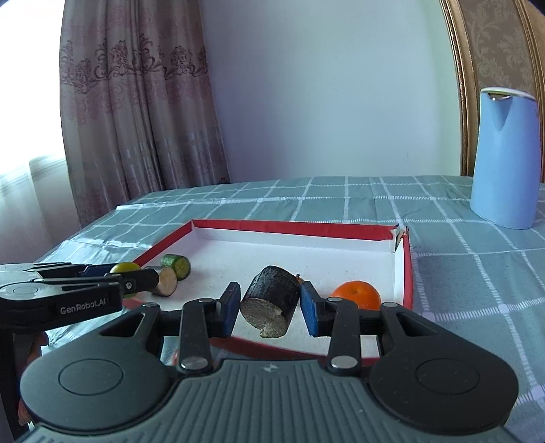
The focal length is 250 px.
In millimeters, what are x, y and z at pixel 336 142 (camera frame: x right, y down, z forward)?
(295, -380, 1074)

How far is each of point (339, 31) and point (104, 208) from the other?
1264 millimetres

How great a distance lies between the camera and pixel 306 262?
305 mm

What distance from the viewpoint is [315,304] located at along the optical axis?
99mm

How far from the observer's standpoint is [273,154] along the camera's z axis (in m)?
1.267

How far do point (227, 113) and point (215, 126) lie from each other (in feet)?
0.353

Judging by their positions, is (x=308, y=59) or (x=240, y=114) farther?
(x=240, y=114)

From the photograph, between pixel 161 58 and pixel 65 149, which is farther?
pixel 161 58

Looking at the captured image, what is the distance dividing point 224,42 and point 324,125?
735mm

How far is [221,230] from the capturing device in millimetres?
388

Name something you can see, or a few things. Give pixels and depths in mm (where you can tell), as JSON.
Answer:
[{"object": "dark cut cylinder", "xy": [271, 307], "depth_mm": 127}, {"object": "orange", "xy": [357, 295]}]

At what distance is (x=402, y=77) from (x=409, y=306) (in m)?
0.999

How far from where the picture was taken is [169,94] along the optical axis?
3.630ft

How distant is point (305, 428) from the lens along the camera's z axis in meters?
0.037

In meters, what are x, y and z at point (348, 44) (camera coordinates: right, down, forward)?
(0.332, -0.774, 0.834)

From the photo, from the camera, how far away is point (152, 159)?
1.064m

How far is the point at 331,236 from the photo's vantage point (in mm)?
319

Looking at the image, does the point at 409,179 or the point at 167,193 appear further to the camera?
the point at 167,193
